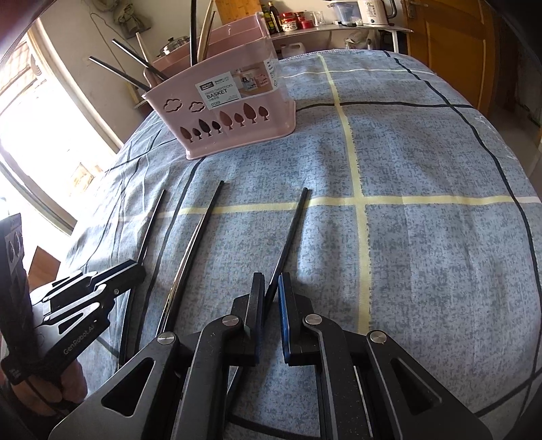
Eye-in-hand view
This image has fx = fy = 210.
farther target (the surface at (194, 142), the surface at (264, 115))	surface at (194, 142)
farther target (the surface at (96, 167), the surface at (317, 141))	surface at (96, 167)
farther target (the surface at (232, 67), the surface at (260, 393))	surface at (232, 67)
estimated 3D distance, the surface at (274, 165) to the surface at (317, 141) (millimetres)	48
